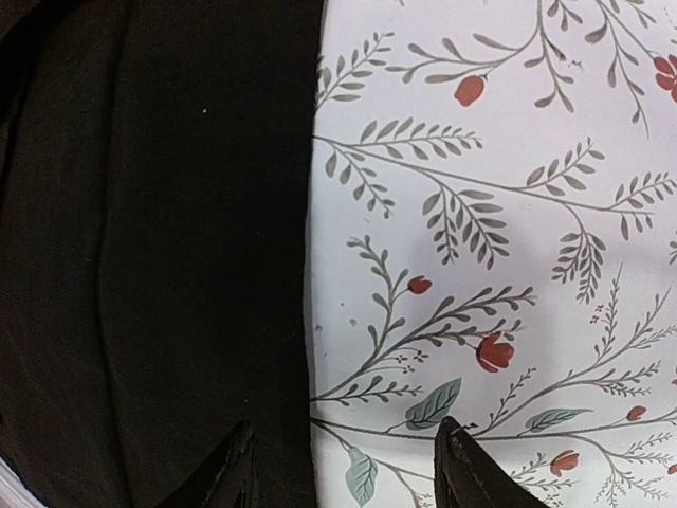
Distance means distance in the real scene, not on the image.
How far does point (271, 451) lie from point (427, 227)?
95 mm

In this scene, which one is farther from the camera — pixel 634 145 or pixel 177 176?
pixel 177 176

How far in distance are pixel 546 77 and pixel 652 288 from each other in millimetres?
76

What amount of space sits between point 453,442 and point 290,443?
0.06 m

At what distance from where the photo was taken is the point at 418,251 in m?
0.10

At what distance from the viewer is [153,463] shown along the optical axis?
5.20 inches

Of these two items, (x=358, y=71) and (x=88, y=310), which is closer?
(x=358, y=71)

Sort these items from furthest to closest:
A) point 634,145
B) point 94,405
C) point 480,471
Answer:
1. point 94,405
2. point 634,145
3. point 480,471

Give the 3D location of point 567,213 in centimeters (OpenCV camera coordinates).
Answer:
(6.7, -1.2, 9.2)

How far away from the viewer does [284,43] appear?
0.10 m

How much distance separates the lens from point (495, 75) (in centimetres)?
9.3

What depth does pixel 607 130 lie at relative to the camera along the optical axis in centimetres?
8.6

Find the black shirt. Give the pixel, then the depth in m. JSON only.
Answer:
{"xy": [159, 212], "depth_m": 0.117}

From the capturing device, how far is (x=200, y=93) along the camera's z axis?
0.11 meters

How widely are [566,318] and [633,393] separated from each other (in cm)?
4.4

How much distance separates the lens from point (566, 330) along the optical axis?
0.10 meters

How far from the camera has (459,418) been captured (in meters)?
0.10

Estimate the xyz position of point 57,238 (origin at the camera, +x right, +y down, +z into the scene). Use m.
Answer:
(-0.131, -0.006, 0.132)
